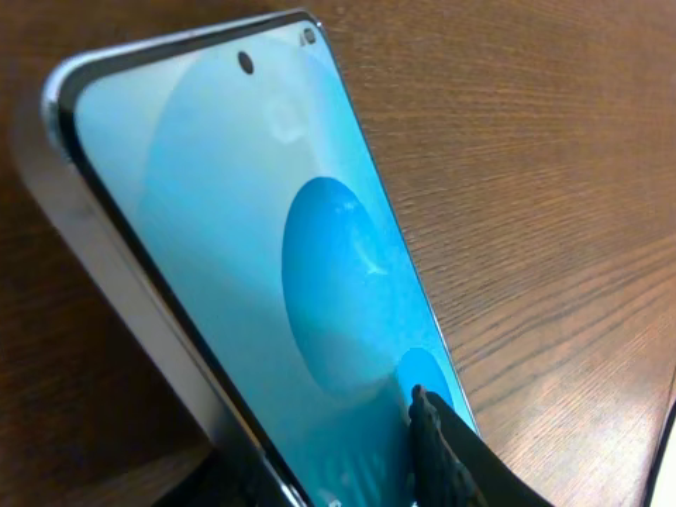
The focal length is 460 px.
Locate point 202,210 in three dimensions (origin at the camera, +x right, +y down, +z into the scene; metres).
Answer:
(-0.018, -0.006, 0.061)

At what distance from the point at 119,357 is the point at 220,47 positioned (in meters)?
0.055

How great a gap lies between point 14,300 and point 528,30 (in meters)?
0.169

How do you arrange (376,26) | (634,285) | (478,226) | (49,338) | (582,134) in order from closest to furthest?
(49,338) < (376,26) < (478,226) < (582,134) < (634,285)

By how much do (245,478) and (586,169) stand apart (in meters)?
0.188

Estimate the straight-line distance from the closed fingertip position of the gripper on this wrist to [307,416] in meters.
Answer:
0.027

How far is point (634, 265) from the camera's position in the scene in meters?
0.236

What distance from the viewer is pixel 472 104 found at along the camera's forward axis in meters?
0.141

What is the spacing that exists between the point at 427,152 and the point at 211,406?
0.308 ft

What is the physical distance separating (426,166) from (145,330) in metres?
0.093

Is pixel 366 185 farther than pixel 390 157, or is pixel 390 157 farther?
pixel 390 157

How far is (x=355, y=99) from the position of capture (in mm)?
111

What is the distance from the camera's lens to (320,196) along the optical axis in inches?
3.15

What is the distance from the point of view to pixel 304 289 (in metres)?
0.074

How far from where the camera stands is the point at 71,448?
7.9cm

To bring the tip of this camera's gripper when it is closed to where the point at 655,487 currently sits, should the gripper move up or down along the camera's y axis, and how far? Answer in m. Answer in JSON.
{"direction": "down", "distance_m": 0.119}

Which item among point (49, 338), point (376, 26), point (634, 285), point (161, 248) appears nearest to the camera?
point (161, 248)

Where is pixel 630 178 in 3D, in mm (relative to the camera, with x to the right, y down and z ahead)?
(148, -38, 225)

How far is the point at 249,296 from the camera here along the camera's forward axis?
0.065 meters

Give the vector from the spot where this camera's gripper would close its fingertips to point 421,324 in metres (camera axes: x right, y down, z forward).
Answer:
(0.017, -0.018, 0.009)

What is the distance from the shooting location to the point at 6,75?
0.230ft

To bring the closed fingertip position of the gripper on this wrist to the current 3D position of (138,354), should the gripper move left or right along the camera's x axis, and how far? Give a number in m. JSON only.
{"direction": "left", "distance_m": 0.039}

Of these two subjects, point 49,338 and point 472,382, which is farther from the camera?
point 472,382

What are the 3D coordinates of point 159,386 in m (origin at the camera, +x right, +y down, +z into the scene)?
(-0.034, 0.025, 0.088)

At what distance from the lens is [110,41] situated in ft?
0.256

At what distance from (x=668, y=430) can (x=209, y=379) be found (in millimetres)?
349

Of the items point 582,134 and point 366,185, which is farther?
point 582,134
